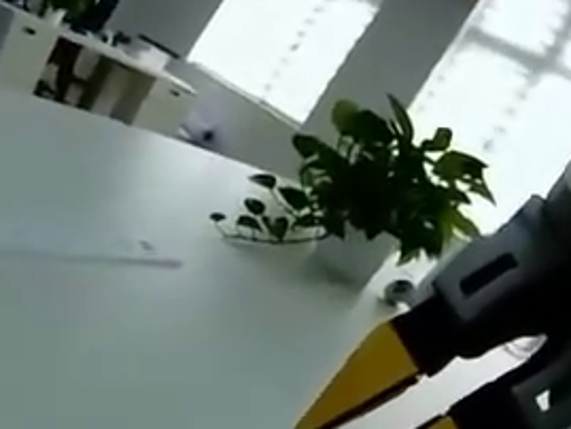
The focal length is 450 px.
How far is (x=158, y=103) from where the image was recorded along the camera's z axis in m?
3.16

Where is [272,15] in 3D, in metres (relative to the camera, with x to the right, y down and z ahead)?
(-0.136, -1.744, 3.668)

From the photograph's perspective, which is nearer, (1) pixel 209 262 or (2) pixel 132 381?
(2) pixel 132 381

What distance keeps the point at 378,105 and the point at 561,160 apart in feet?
3.95

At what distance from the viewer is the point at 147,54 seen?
11.433 ft

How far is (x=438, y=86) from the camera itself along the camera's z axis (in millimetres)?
2650

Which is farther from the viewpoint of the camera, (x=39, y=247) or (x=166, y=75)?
(x=166, y=75)

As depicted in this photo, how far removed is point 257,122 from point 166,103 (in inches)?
28.07

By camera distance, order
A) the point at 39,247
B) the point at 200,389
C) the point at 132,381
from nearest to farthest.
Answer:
1. the point at 132,381
2. the point at 200,389
3. the point at 39,247

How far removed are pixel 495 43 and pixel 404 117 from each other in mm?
2189

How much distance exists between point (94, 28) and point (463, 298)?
145.30 inches

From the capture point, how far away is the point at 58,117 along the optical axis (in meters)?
0.82

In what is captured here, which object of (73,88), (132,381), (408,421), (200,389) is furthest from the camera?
(73,88)

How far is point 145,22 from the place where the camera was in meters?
4.73

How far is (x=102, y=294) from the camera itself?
15.73 inches

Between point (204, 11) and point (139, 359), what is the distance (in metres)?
4.47

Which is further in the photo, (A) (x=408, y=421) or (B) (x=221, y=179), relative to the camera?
(B) (x=221, y=179)

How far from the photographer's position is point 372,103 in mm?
2850

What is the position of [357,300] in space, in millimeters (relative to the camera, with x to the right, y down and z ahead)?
(132, 157, 802)

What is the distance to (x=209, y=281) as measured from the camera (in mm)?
551

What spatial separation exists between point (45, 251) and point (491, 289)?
40.4 centimetres

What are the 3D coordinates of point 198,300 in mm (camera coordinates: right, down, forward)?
(-99, 96, 494)

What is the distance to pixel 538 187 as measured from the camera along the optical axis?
2204 millimetres
